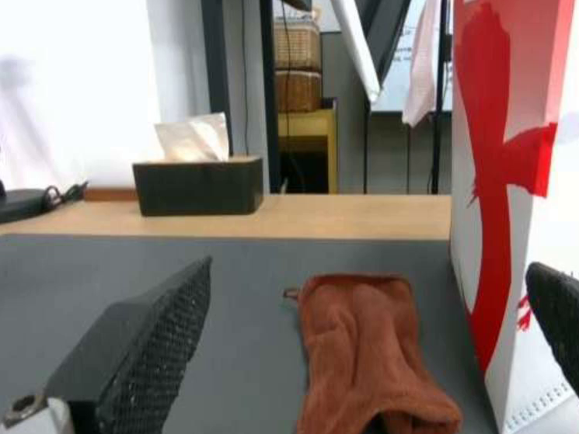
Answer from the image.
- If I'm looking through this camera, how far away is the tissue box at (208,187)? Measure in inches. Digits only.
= 29.3
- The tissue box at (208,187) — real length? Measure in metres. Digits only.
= 0.244
